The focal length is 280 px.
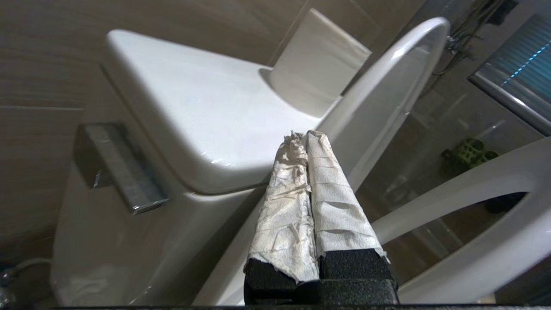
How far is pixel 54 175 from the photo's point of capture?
1.437 ft

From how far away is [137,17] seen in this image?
349mm

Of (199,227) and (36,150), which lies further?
(36,150)

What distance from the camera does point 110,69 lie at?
0.238 metres

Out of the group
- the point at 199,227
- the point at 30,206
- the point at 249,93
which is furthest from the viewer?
the point at 30,206

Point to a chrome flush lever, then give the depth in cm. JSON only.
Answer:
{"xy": [116, 168], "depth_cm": 19.9}

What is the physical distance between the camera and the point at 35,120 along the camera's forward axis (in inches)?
14.12

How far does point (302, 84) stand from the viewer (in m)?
0.338

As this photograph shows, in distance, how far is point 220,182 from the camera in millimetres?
203

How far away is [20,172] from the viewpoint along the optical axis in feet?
1.302

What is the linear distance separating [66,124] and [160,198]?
0.291m

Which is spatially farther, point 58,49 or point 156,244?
point 58,49

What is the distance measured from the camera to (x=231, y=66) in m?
0.339

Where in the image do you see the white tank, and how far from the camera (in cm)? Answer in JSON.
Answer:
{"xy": [193, 116], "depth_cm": 21.9}

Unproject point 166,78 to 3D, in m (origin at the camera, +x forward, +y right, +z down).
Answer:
(0.236, -0.092, -0.069)

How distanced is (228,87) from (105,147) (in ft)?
0.430

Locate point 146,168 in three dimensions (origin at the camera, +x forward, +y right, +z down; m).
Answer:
(0.215, -0.099, 0.007)

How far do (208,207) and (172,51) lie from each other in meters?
0.166

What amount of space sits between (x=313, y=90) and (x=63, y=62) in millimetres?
300
